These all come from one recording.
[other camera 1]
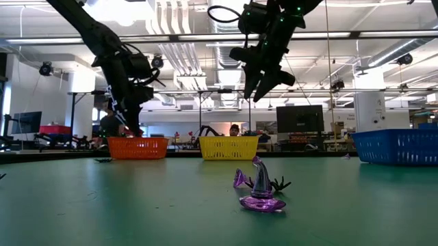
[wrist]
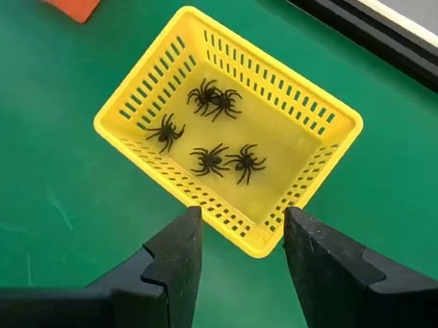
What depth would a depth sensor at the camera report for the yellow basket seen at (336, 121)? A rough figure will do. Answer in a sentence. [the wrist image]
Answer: The distance from the camera to the yellow basket seen at (336, 121) is 216 mm.
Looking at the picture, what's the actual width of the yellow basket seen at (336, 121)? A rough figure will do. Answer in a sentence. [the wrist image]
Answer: To fit around the yellow basket seen at (336, 121), the fingers should spread 152 mm.
